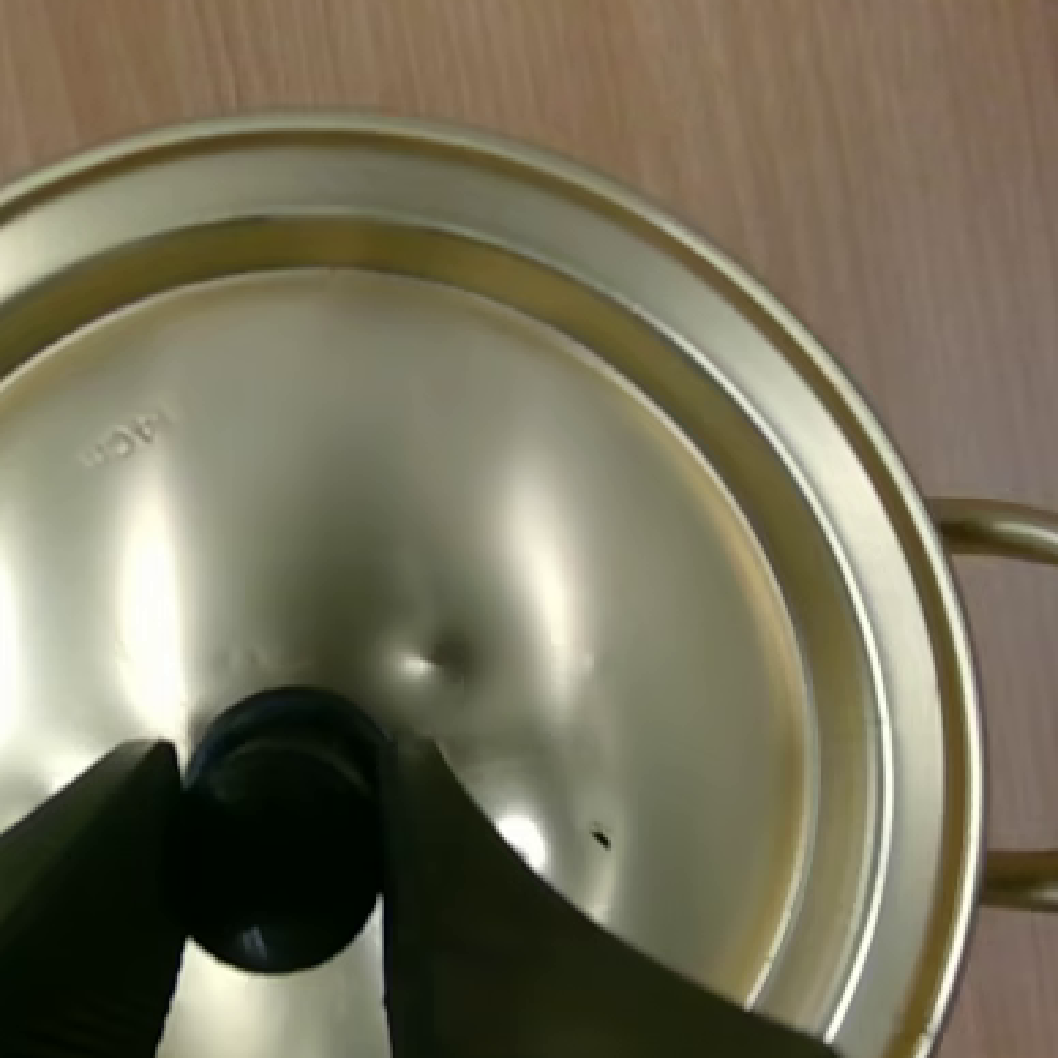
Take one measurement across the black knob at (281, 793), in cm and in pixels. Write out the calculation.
Real span ≈ 3.3 cm
Edge pixels: (277, 975), (284, 691)
Span in pixels = √((284 - 277)² + (975 - 691)²) = 284 px
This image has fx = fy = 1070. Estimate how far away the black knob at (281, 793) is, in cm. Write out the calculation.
Depth = focal length × real span / span in pixels = 1070 × 3.3 / 284 = 12.4 cm
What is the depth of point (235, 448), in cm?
14.8
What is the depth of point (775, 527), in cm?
14.2
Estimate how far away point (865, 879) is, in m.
0.135
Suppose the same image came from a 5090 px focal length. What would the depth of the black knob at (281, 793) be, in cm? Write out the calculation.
Depth = focal length × real span / span in pixels = 5090 × 3.3 / 284 = 59.1 cm
